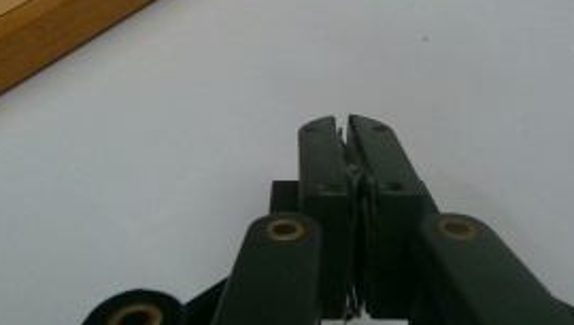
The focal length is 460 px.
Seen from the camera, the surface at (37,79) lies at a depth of 16.6 centimeters.
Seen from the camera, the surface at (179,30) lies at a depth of 17.3 centimeters.
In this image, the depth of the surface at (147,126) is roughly 15.4 centimeters.
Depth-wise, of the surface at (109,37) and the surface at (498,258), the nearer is the surface at (498,258).
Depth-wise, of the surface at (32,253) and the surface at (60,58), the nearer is the surface at (32,253).
